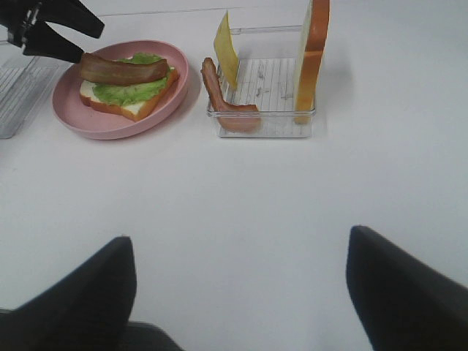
Prompt: Compute the depth of the bread slice located at (137,111) in camera coordinates.
Response: The camera is 50.2 cm from the bread slice located at (137,111).

Prompt: Figure out whether the bread slice located at (137,111) lies left or right of the hand.
Response: My answer: left.

